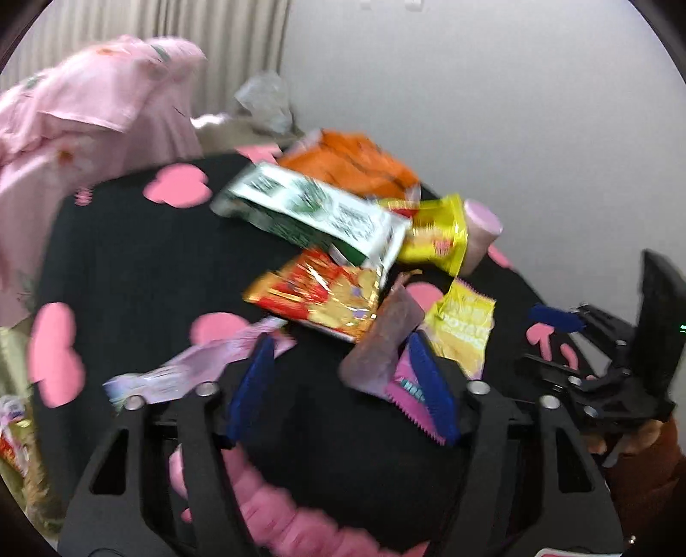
**Question:** Point to a translucent wrapper, then give the depth in m.
**Answer:** (386, 339), 0.168 m

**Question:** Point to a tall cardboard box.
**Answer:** can't see any tall cardboard box

